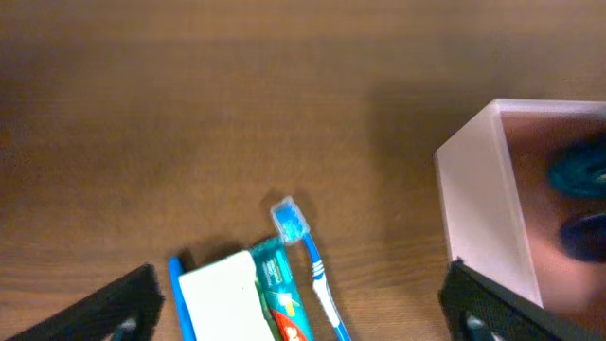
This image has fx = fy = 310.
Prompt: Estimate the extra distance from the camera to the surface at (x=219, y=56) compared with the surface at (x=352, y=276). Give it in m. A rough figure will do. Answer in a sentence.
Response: The surface at (x=219, y=56) is farther from the camera than the surface at (x=352, y=276) by 0.07m.

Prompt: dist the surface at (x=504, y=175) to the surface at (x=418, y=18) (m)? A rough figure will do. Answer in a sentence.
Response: In the real scene, the surface at (x=504, y=175) and the surface at (x=418, y=18) are separated by 0.25m, point to point.

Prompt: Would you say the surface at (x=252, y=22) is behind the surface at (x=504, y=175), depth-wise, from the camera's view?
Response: yes

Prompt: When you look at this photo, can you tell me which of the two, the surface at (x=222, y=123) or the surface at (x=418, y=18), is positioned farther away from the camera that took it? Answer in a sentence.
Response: Comparing the surface at (x=222, y=123) with the surface at (x=418, y=18), the object at greater depth is the surface at (x=418, y=18).

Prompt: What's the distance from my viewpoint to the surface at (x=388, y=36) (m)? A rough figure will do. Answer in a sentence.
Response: The surface at (x=388, y=36) lies at roughly 0.36m from the camera.

